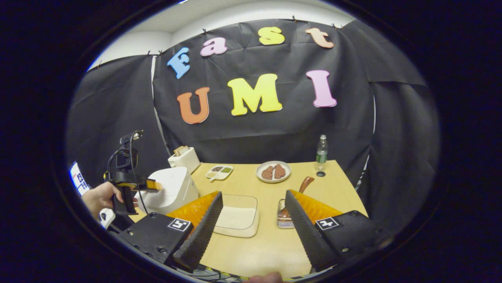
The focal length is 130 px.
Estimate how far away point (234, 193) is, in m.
0.564
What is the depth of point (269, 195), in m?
0.522
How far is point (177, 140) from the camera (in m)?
0.995
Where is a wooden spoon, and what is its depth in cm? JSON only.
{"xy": [283, 214], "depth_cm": 34.9}
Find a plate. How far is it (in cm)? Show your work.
Location: (271, 163)
Opposite edges: (256, 171), (290, 171)
Apparent size = 290 - 256 = 34 px
True size ≈ 19.6 cm
Distance from the camera = focal length · true size / apparent size = 130 · 19.6 / 34 = 74.9 cm
